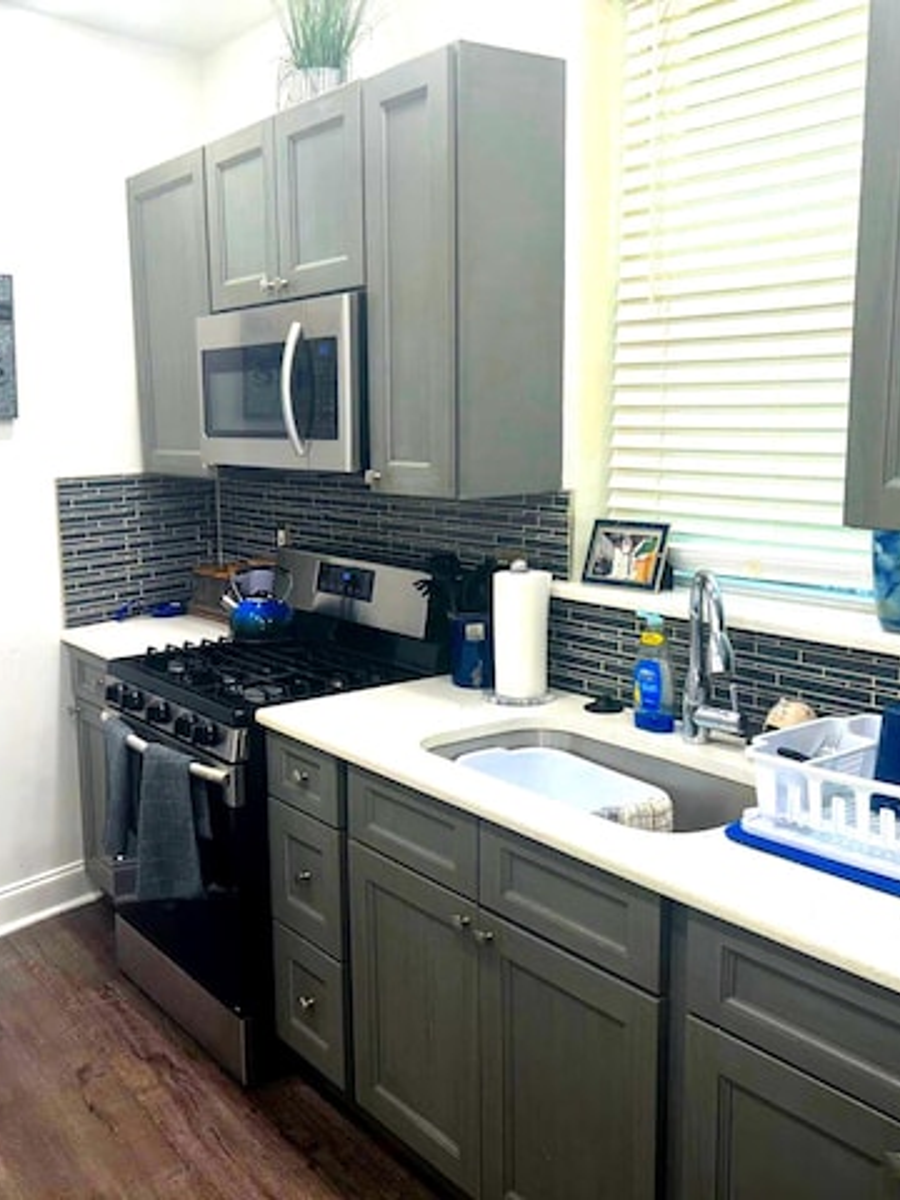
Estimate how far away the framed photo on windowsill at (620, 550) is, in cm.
258.0
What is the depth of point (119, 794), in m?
3.016
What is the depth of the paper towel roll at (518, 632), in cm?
258.4
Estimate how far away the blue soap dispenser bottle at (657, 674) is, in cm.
237.1
